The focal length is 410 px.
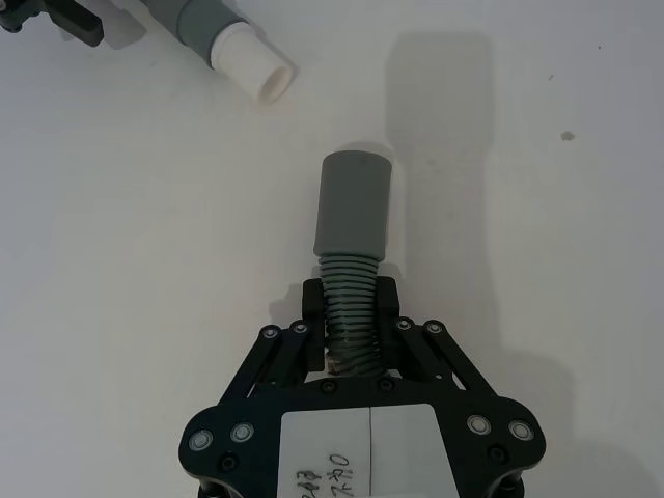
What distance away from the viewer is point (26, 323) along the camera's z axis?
0.656 feet

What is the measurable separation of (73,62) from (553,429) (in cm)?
29.4

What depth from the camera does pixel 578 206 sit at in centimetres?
17.8

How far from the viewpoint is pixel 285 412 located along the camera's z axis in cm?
11.2

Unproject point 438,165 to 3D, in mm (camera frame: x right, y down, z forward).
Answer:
(48, -39, 188)

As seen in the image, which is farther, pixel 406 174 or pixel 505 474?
pixel 406 174

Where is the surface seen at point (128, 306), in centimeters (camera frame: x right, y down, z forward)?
(-9.9, 2.8, 19.5)

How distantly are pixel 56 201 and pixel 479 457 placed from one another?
0.221m

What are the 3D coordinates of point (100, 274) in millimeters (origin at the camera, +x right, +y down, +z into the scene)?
(-115, 12, 199)

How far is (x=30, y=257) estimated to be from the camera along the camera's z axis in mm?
205

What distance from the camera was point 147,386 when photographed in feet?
0.617

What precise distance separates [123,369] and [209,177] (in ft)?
0.327

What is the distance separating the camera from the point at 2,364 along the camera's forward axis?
19.8 cm

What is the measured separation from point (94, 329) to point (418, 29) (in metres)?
0.215

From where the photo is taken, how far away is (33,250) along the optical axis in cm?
20.5

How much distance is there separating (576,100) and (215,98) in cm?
17.2

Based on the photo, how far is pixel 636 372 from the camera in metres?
0.166

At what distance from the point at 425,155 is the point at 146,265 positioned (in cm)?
14.3

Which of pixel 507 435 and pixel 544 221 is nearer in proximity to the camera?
pixel 507 435

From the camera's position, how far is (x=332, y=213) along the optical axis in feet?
0.546
